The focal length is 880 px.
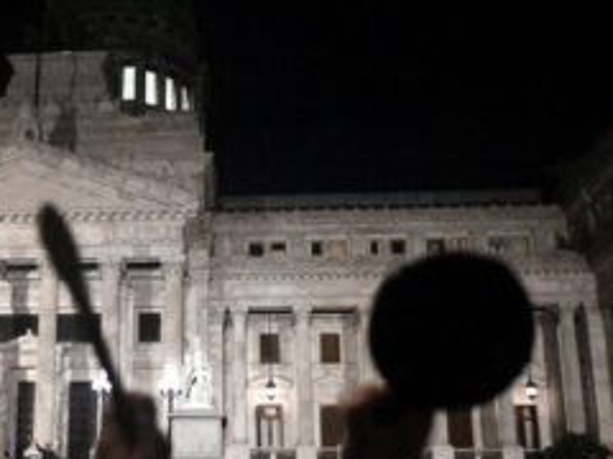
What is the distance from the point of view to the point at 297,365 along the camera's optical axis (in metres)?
44.9

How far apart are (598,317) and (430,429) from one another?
152 feet

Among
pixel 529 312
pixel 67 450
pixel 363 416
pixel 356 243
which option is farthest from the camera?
pixel 356 243

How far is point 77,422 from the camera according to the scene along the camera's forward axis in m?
39.8

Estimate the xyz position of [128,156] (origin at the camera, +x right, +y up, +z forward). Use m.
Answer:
(-9.05, 3.77, 45.01)

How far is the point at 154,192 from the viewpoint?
38687mm

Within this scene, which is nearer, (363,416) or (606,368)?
(363,416)

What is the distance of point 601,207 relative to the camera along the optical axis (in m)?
46.5

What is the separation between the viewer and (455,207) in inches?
1969

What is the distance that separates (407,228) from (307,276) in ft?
22.9

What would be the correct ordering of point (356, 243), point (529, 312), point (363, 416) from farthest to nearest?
point (356, 243), point (363, 416), point (529, 312)

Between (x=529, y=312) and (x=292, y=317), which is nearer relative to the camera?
(x=529, y=312)

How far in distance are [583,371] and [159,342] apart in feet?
67.2

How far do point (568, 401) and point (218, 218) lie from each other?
19.8m

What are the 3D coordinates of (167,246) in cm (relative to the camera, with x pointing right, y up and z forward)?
(-603, -68, 3824)

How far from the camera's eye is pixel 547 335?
151 ft

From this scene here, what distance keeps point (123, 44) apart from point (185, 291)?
25157mm

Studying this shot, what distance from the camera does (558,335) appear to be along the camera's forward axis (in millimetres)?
45793

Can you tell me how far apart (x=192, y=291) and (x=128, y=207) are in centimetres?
483

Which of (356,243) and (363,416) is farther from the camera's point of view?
(356,243)

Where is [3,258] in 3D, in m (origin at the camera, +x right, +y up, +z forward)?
(-13.32, -1.19, 37.72)

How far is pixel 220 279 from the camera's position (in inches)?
1772

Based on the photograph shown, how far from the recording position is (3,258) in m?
37.7
